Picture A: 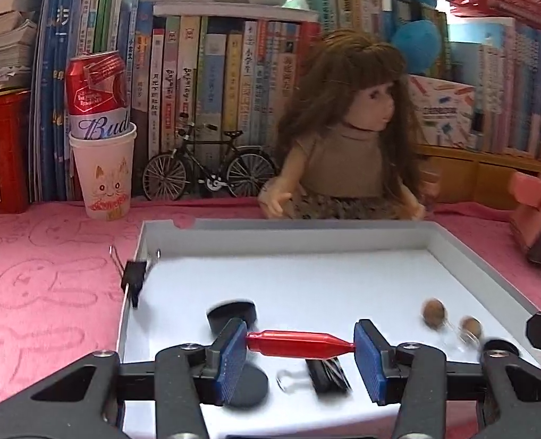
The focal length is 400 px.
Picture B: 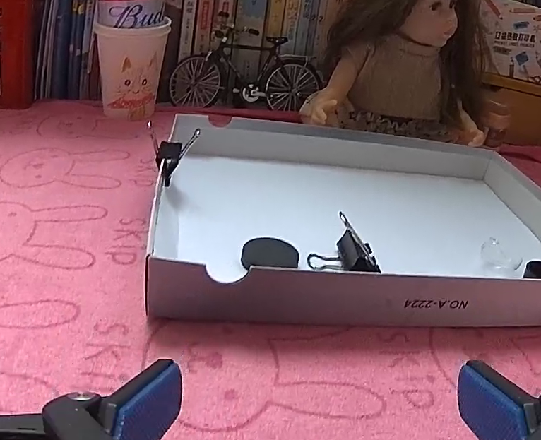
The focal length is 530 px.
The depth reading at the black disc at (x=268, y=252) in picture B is 30.9 centimeters.
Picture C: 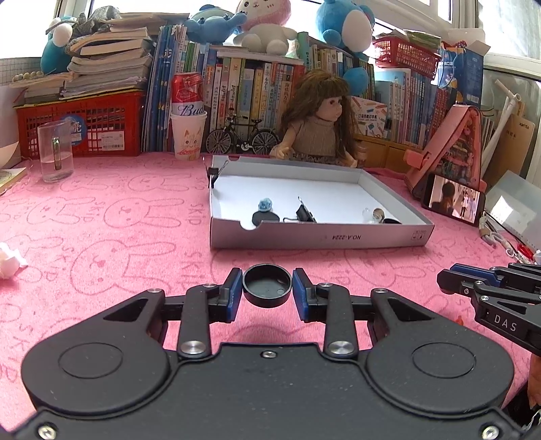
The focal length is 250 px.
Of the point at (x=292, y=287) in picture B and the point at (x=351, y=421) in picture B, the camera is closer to the point at (x=351, y=421) in picture B.
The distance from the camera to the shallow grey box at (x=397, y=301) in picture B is 26.3 centimeters.
